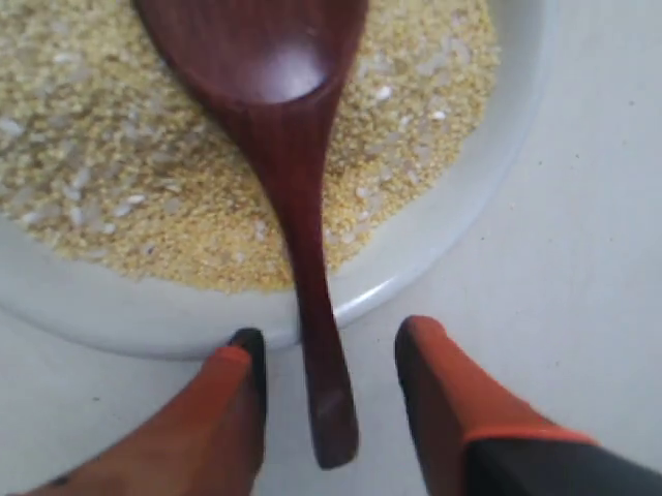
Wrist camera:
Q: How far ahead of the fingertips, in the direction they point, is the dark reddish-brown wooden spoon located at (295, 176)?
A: 6 millimetres
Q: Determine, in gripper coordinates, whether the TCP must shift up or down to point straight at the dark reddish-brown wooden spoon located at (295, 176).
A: up
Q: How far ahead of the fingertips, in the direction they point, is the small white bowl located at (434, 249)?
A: 21 millimetres
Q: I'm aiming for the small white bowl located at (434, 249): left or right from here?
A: right
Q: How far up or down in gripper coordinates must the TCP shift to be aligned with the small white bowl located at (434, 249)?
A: 22 millimetres up
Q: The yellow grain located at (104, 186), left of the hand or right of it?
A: left
